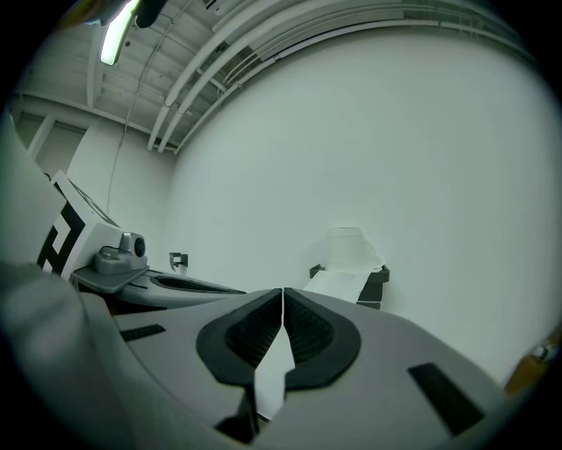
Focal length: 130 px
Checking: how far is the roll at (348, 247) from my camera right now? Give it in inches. ~12.7 inches
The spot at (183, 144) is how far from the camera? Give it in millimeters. ~1567 millimeters
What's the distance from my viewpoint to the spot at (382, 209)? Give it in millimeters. ~292 millimeters
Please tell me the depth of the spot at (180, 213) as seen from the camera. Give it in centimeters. ~108.2 centimeters
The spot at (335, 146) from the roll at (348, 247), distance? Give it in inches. ~12.6 inches
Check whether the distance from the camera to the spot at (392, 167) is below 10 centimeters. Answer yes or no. No
